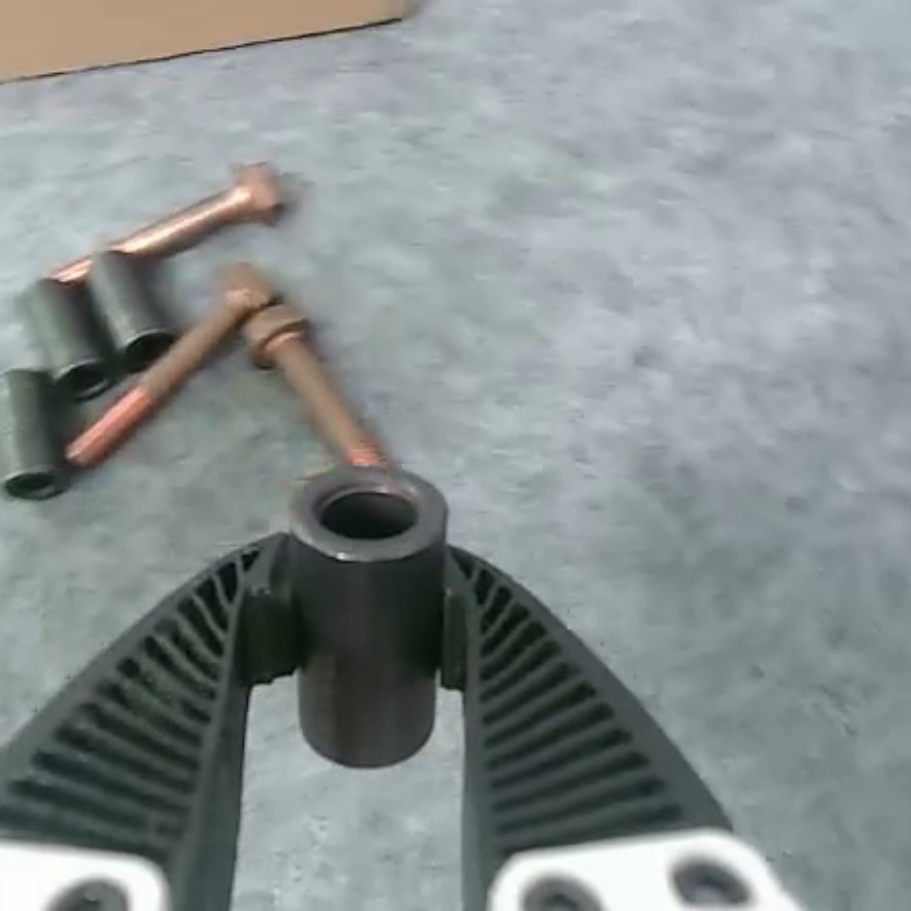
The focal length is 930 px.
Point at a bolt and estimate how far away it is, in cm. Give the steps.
Pixel: (247, 290)
Edge pixels: (72, 463), (259, 276)
Size in pixels = √((259 − 72)² + (463 − 276)²) = 264 px
True size ≈ 7.3 cm
Distance from the camera = focal length × true size ÷ size in pixels = 930 × 7.3 ÷ 264 = 25.7 cm
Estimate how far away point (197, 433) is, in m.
0.263
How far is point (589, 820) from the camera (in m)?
0.085
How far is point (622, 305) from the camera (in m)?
0.260
